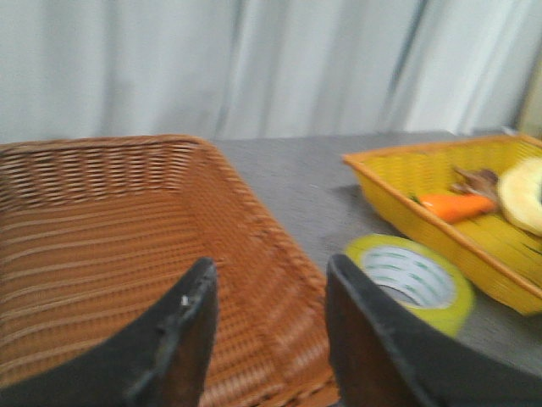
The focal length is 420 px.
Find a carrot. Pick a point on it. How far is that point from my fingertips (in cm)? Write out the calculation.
Where the fingertips would meet: pixel (270, 305), depth ~ 11.6 cm
Carrot: pixel (452, 208), depth ~ 49.8 cm
Ahead = object depth - fingertip depth = 49.8 - 11.6 = 38.2 cm
Right of the fingertips ~ 21.5 cm
Down from the fingertips ~ -0.7 cm
Total distance = sqrt(ahead**2 + right**2 + down**2) = sqrt(38.2**2 + 21.5**2 + (-0.7)**2) = 43.8 cm
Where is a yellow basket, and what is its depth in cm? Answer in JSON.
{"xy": [484, 235], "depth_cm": 52.3}
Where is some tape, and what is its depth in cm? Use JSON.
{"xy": [415, 275], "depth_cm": 39.7}
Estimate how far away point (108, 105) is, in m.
0.56
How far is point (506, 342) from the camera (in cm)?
37.7
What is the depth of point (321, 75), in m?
0.68
